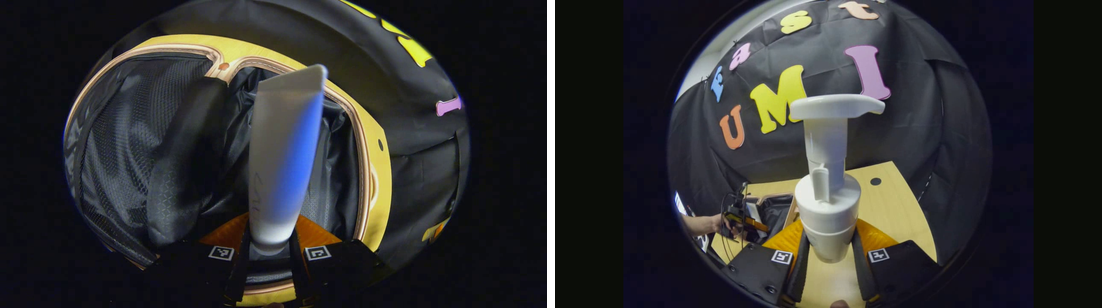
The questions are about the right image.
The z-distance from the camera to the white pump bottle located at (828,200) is 7.7 cm.
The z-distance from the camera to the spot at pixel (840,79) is 50.4 cm.
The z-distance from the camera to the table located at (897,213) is 37.4 cm.
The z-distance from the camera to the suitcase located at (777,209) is 57.1 cm.
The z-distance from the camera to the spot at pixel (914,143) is 60.7 cm.
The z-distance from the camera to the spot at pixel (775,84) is 58.8 cm.
